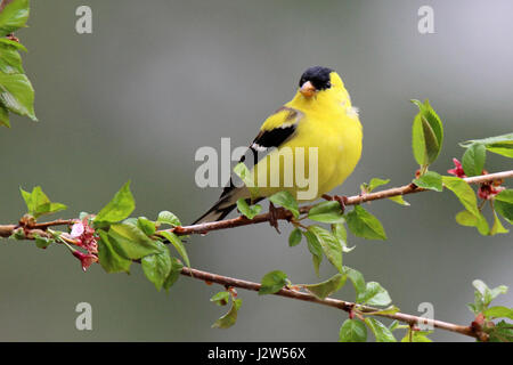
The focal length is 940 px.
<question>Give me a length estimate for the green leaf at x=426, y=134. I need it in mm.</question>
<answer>27</answer>
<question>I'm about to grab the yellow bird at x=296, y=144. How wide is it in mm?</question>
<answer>51</answer>
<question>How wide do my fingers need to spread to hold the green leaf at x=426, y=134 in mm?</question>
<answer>13</answer>
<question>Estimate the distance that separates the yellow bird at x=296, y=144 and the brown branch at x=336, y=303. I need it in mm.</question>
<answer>119</answer>
